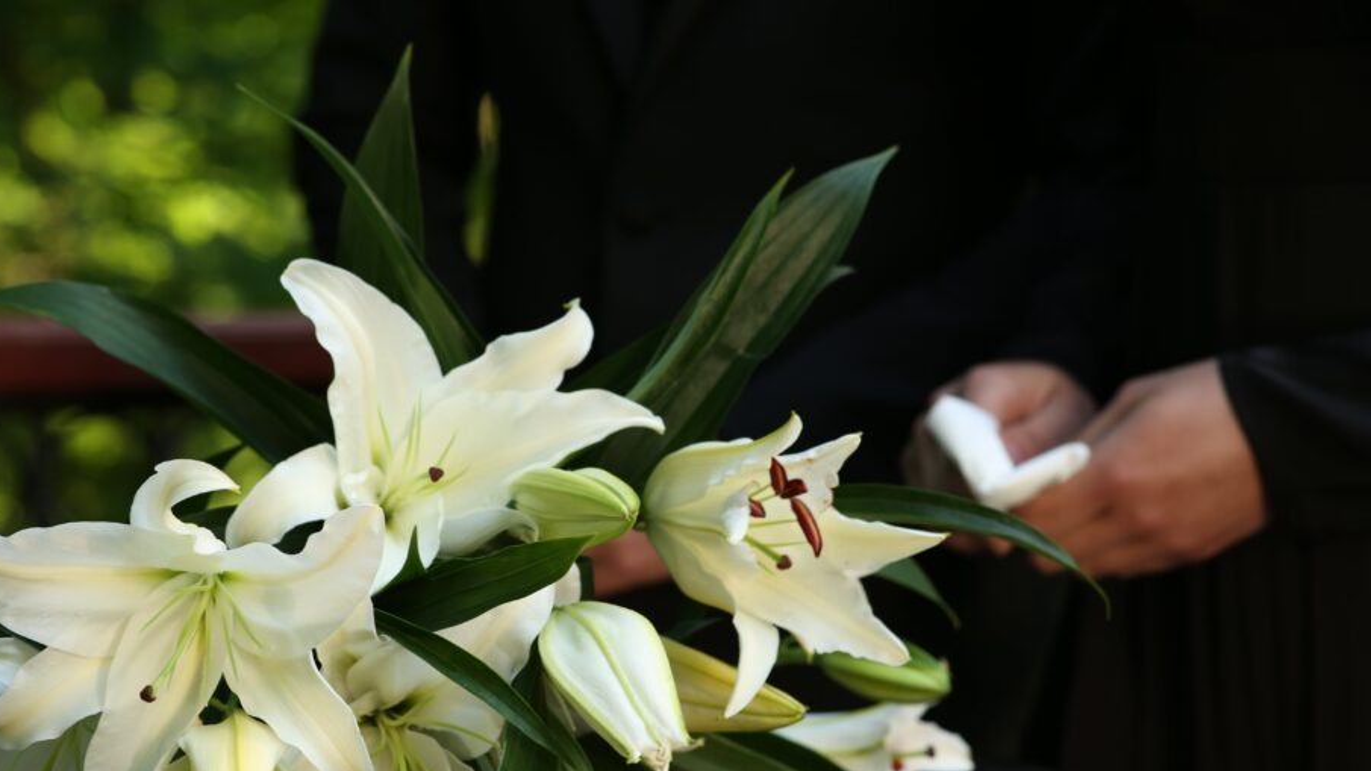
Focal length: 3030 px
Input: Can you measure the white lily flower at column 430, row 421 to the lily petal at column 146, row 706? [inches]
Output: around 6.5 inches
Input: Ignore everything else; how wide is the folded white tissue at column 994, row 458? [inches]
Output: around 1.7 inches
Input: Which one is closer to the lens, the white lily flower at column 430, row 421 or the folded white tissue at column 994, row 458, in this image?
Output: the white lily flower
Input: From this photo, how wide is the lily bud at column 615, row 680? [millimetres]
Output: around 43 millimetres
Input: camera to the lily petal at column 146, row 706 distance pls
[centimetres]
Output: around 117.9 centimetres
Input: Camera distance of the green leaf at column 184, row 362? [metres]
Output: around 1.349 metres
